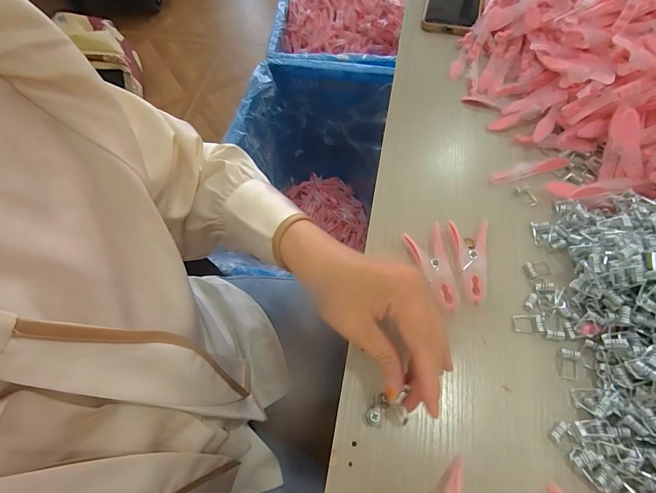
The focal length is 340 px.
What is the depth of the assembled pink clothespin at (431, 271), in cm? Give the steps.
Endpoints: (432, 227), (457, 305)
True size ≈ 7.4 cm
Size in pixels = √((457 − 432)² + (305 − 227)²) = 82 px
Depth = focal length × true size ÷ size in pixels = 340 × 7.4 ÷ 82 = 30.7 cm
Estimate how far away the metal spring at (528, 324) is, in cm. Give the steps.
Endpoints: (512, 324), (544, 324)
True size ≈ 2.6 cm
Size in pixels = 544 − 512 = 32 px
Depth = focal length × true size ÷ size in pixels = 340 × 2.6 ÷ 32 = 27.6 cm
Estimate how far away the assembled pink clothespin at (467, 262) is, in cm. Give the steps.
Endpoints: (481, 223), (482, 301)
True size ≈ 7.0 cm
Size in pixels = √((482 − 481)² + (301 − 223)²) = 78 px
Depth = focal length × true size ÷ size in pixels = 340 × 7.0 ÷ 78 = 30.5 cm
